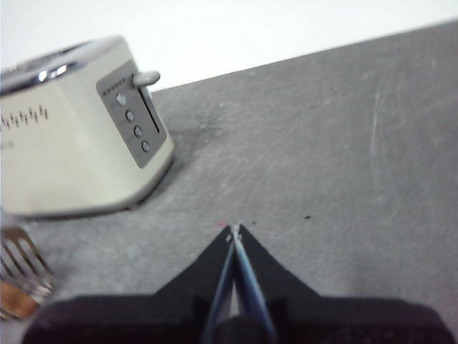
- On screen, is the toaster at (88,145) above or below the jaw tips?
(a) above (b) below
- a
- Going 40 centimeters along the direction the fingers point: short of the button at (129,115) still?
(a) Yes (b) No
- b
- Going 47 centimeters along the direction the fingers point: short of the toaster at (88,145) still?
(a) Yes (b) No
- b
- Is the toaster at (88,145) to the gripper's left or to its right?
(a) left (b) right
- a
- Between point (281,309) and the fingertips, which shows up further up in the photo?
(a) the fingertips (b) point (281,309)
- a
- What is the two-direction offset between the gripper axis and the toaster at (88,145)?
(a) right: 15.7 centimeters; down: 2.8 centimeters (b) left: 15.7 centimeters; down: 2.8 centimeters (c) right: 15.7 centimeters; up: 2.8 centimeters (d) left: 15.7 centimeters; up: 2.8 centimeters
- b
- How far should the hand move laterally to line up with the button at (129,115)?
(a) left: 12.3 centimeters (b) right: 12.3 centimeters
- a
